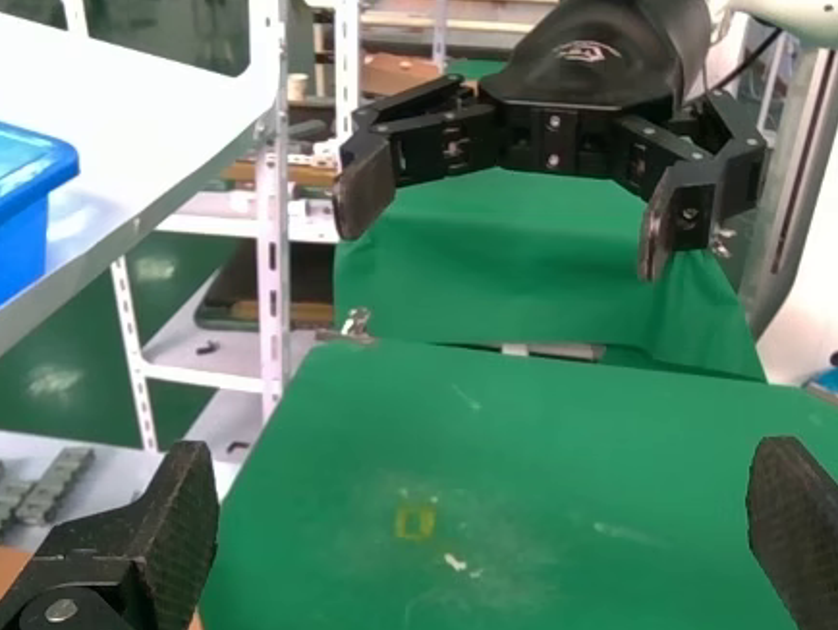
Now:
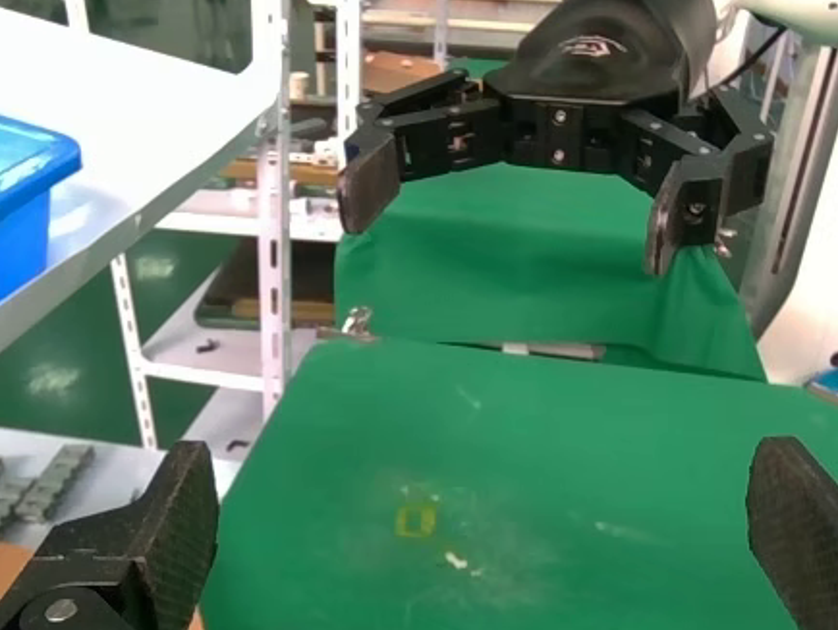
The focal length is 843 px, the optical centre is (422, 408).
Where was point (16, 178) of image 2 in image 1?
[14, 184]
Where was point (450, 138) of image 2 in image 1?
[446, 143]
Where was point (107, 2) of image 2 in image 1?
[106, 4]
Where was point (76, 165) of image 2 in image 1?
[73, 170]
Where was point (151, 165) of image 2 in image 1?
[149, 168]
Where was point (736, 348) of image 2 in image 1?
[735, 348]
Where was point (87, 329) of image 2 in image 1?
[87, 332]
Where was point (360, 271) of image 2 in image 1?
[359, 273]
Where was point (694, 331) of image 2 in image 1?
[693, 331]
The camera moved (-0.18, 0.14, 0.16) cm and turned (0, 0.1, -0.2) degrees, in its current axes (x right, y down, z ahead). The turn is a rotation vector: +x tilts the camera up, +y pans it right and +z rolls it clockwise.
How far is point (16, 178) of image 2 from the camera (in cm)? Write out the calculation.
Same point in image 1: (14, 184)
Lens distortion: small
With the camera's turn undone = (14, 184) rotated by (0, -0.1, 0.2) degrees = (13, 182)
Parallax in y = 182 − 178 = 4 px, too small to triangulate
Estimated depth ≈ 36.2 cm
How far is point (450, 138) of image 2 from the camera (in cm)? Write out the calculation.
Same point in image 1: (446, 143)
Lens distortion: small
With the camera's turn undone = (446, 143) rotated by (0, -0.1, 0.2) degrees = (445, 143)
Parallax in x = 445 − 450 = -5 px, too small to triangulate
Estimated depth ≈ 31.5 cm
